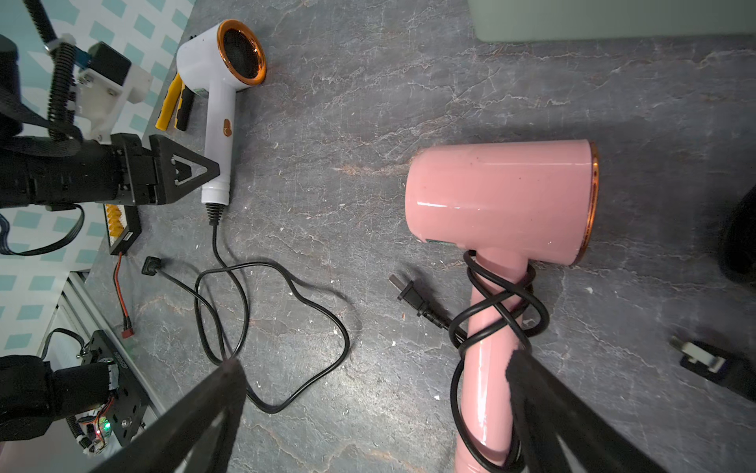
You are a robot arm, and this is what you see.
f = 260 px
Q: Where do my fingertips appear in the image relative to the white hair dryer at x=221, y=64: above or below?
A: Below.
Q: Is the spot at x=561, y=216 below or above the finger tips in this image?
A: Above.
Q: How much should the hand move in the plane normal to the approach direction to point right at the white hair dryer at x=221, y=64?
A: Left: 20.1 cm, up: 11.3 cm.
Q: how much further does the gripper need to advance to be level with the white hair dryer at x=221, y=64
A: 33.7 cm.
